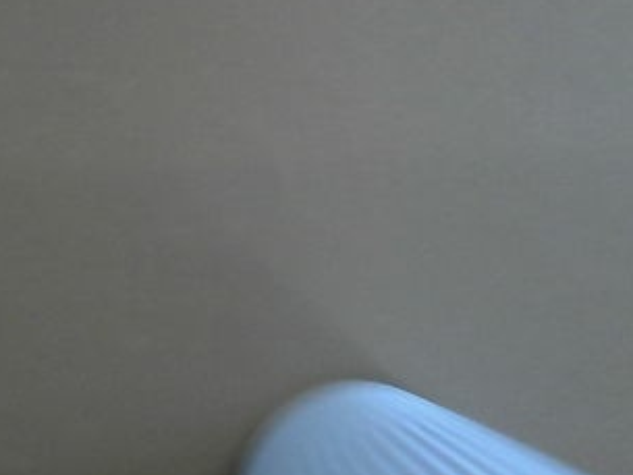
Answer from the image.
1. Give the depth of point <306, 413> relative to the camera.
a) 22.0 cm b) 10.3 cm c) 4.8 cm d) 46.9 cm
a)
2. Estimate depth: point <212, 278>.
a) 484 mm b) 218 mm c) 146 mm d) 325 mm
b)
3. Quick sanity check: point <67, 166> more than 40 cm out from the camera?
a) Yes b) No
b)
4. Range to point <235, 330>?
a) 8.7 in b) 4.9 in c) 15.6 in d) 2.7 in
a)
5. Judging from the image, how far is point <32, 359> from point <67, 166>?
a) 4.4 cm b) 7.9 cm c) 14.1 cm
a)
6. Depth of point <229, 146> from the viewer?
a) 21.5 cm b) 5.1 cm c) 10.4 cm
a)
